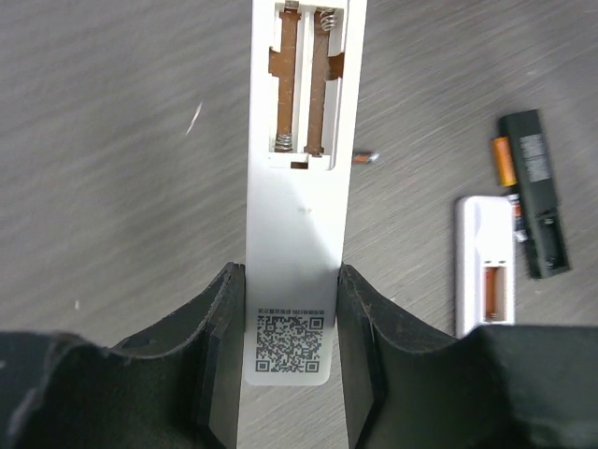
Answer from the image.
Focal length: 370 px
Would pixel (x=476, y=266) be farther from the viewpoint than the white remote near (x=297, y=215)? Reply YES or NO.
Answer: YES
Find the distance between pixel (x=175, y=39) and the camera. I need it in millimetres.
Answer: Approximately 274 mm.
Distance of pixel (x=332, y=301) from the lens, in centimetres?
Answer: The camera is 13.6 cm from pixel (x=332, y=301).
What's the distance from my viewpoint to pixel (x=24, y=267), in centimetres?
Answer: Roughly 25.0 cm.
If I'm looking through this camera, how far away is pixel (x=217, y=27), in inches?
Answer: 11.0 in.
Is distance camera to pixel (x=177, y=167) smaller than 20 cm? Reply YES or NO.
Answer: NO
